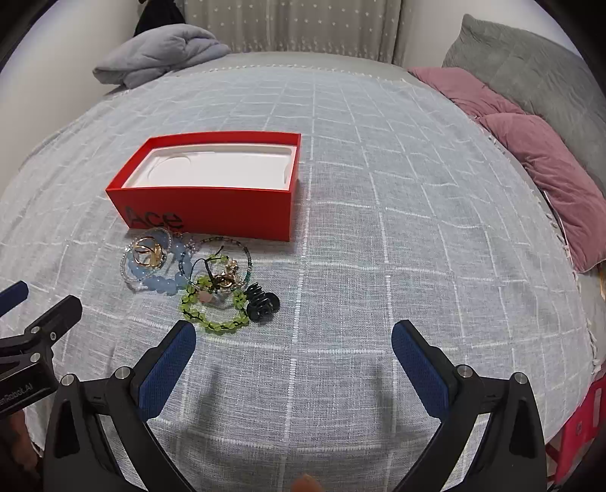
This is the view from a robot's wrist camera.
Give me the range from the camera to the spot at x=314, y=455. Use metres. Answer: 0.105
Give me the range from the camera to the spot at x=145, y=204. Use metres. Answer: 0.173
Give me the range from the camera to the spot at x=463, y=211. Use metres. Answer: 0.237
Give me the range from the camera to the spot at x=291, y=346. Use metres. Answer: 0.148
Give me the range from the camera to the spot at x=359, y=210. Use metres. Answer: 0.222
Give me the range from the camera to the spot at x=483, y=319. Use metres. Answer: 0.159
